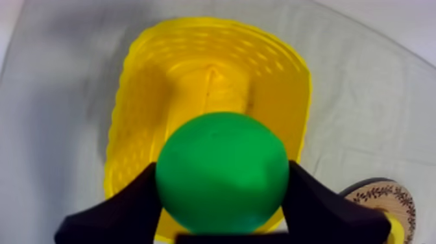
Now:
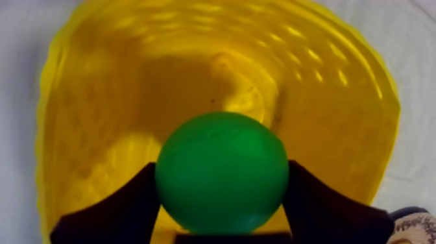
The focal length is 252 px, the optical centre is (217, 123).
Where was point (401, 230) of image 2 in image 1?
[373, 197]
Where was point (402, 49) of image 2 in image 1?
[342, 52]
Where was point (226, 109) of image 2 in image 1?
[217, 100]
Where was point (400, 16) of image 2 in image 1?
[338, 29]
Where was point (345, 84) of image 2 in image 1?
[282, 70]
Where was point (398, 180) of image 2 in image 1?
[359, 153]
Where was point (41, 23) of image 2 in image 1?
[96, 47]
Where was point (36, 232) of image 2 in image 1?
[77, 201]
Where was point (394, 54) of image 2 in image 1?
[335, 57]
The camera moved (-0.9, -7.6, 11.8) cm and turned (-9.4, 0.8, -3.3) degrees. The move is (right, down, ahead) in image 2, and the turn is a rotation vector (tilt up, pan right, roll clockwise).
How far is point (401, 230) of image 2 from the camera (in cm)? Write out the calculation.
Match in image 1: (373, 197)
Lens distortion: too large to triangulate
Depth ≈ 27.8 cm
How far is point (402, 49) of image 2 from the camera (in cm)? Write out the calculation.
Match in image 1: (342, 52)
Lens distortion: too large to triangulate
Depth ≈ 22.7 cm
